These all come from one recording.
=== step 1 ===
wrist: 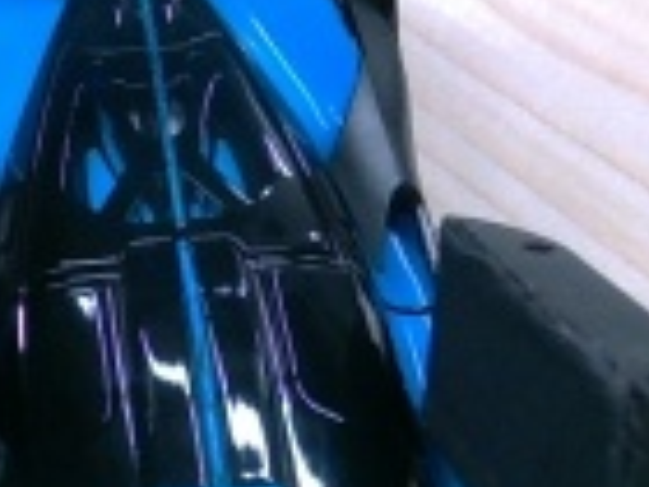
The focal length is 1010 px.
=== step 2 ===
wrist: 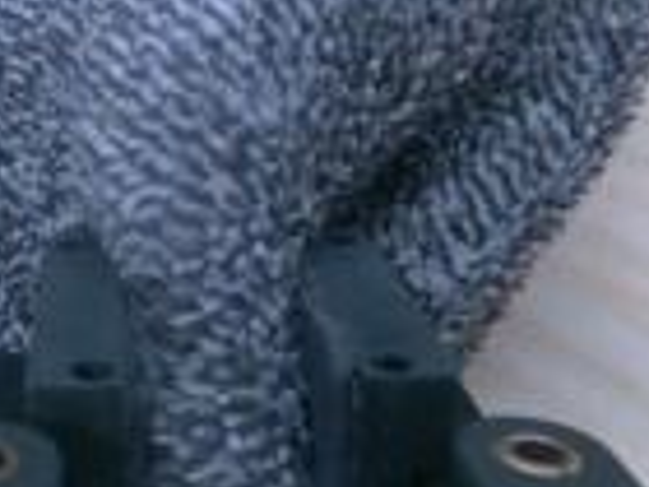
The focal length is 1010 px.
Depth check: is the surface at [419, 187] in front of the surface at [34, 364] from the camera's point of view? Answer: no
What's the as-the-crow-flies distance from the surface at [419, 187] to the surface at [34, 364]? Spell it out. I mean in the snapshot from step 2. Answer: two inches
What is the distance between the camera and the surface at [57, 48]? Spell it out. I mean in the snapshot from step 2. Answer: four inches
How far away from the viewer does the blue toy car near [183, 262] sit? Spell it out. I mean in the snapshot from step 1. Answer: four inches
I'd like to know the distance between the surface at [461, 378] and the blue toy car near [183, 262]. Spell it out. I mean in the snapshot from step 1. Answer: one inch
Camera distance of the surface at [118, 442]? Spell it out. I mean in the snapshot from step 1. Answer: three inches
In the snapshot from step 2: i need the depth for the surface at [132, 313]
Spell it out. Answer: three inches
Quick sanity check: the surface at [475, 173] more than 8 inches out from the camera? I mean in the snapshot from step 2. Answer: no
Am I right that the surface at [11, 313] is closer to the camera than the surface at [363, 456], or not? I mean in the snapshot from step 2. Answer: no
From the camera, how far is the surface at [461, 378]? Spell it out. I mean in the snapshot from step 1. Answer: four inches
